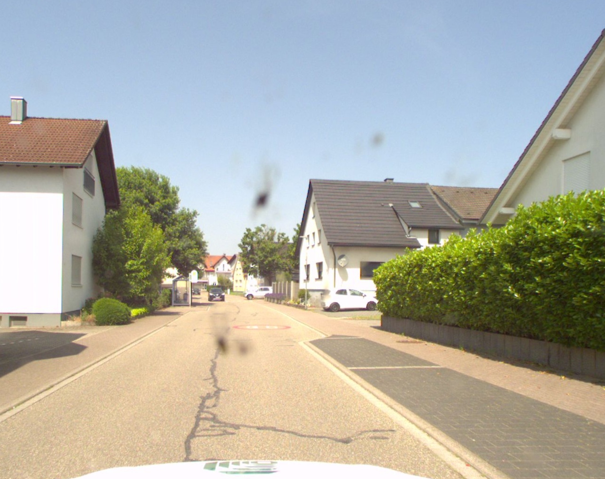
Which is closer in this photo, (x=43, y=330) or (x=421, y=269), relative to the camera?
(x=421, y=269)

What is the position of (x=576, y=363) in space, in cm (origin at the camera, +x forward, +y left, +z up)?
(864, -470, -218)

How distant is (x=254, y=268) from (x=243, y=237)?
5590 mm

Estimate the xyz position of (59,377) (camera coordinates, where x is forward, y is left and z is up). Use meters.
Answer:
(7.19, 4.23, -2.35)

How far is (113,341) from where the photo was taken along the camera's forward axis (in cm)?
1256

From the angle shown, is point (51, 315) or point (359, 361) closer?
point (359, 361)

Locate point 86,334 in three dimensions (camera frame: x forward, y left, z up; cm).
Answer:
(1391, 715, -306)

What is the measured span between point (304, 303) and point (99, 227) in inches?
638

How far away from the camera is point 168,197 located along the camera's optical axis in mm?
36941

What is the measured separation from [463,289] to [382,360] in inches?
115

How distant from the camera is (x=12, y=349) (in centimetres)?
1019

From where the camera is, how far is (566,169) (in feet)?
54.2

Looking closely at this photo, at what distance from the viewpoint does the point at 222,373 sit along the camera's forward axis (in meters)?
8.02

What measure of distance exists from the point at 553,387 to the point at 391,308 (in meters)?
8.76

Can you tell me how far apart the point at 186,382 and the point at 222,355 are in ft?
10.3

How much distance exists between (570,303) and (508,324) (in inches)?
76.9

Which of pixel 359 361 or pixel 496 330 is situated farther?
pixel 496 330

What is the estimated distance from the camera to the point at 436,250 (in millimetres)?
12927

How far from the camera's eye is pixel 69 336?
528 inches

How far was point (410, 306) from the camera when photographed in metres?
14.5

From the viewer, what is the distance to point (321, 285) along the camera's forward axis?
33.6 metres

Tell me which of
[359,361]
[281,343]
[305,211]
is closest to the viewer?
[359,361]

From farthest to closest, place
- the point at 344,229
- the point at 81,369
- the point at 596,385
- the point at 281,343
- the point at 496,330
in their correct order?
the point at 344,229
the point at 281,343
the point at 496,330
the point at 81,369
the point at 596,385
